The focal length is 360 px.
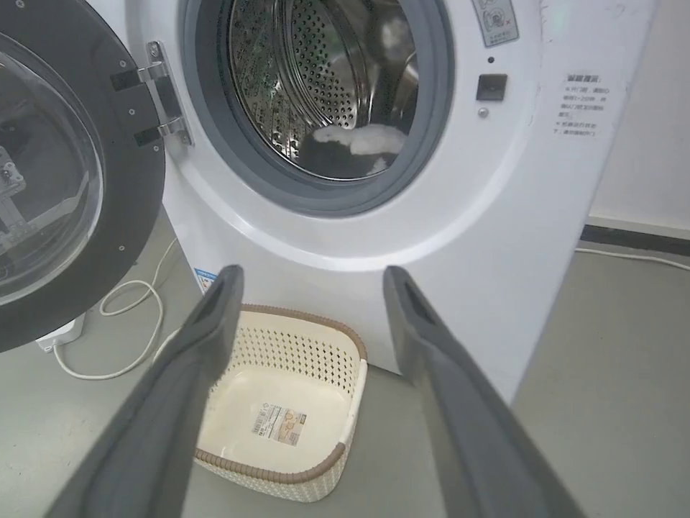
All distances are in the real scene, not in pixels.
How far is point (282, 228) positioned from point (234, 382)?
0.316 m

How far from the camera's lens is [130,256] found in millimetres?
484

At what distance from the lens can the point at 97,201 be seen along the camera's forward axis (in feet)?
1.370

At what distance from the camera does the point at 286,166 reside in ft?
1.827

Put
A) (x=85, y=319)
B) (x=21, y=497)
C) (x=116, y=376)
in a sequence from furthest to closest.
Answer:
(x=85, y=319), (x=116, y=376), (x=21, y=497)

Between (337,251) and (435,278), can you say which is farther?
(337,251)

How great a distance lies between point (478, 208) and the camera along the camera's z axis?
0.381 metres

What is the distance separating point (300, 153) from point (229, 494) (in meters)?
0.550

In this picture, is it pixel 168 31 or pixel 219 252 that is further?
pixel 219 252

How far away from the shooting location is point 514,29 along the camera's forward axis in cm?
28.8

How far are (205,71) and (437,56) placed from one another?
302 millimetres

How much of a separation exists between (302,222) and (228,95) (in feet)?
0.709

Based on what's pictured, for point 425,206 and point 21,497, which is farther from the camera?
point 21,497

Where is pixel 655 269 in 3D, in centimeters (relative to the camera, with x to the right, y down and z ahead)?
(65.9, 2.2, 80.5)

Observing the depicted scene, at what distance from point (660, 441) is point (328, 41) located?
0.869 meters

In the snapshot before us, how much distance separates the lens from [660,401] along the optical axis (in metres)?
0.587

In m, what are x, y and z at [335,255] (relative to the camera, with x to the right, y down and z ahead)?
(-0.016, -0.005, 0.523)

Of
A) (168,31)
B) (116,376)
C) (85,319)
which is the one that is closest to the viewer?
(168,31)

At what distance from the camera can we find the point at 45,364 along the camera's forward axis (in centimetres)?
70.8

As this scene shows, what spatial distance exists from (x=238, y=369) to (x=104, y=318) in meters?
0.433

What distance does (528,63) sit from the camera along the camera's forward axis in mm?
297

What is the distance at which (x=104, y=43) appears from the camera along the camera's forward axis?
14.91 inches

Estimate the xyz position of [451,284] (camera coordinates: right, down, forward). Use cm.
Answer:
(12.7, 3.1, 44.5)
